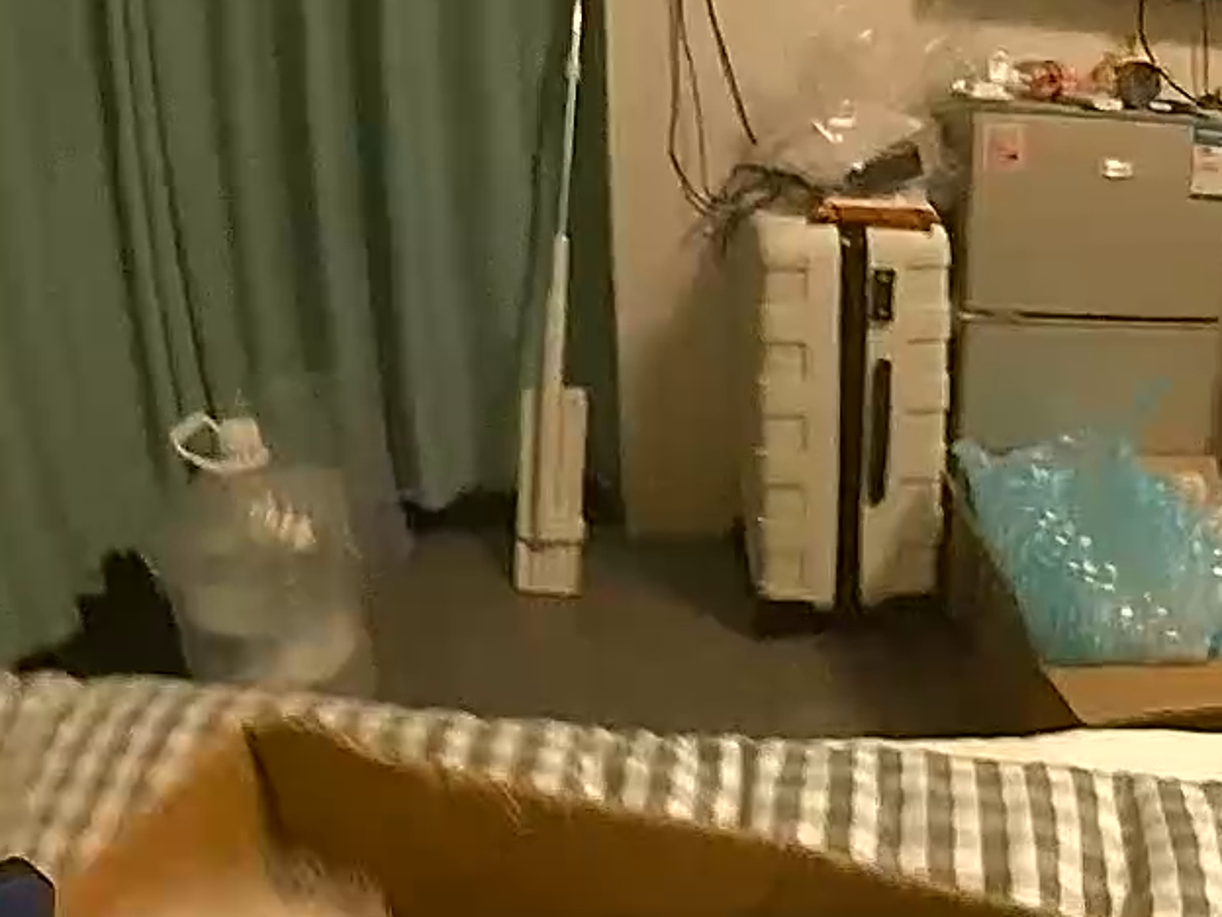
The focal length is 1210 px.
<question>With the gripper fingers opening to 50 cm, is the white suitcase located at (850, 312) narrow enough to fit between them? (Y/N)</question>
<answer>Y</answer>
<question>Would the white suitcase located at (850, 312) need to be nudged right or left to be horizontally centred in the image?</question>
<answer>left</answer>
